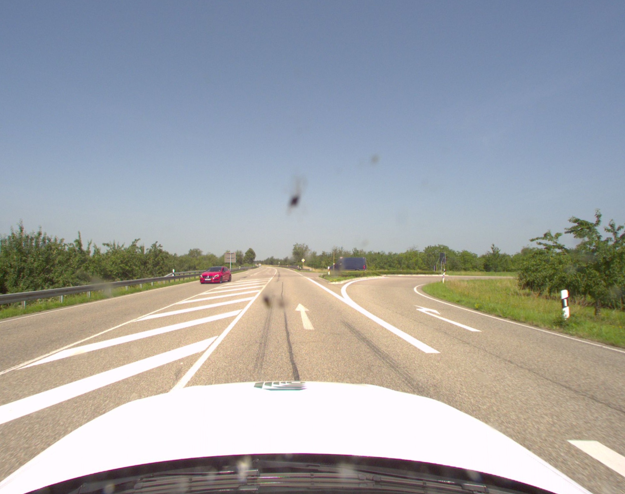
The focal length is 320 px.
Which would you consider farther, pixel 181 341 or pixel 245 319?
pixel 245 319

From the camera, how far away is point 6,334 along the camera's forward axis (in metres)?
6.58

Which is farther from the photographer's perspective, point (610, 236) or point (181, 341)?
point (610, 236)

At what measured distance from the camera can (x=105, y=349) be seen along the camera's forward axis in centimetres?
541

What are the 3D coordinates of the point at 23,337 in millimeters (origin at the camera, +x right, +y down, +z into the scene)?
(-6556, 2011, 6315)

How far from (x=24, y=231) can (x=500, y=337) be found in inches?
905

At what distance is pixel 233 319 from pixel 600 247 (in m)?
16.3

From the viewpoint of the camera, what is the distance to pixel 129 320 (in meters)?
8.36

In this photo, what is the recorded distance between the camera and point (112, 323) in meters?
7.88

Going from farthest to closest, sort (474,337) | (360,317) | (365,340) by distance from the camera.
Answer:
(360,317)
(474,337)
(365,340)

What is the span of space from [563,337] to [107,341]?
32.6ft

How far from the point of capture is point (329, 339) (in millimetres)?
6501

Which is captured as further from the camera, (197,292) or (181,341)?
(197,292)

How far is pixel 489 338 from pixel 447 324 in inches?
59.4

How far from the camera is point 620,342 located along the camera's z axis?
7107 mm

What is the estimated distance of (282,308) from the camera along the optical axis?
11180mm

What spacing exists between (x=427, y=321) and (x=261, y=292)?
10195 millimetres

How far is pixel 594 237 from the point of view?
57.3ft

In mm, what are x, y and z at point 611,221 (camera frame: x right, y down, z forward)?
(14234, -1130, 17186)

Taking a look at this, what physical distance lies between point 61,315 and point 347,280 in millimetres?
20288

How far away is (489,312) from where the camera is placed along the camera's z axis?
11.5m

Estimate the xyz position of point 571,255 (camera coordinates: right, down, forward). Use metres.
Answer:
(13.29, 0.50, 18.20)

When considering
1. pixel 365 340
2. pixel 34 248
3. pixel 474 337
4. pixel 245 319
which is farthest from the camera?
pixel 34 248
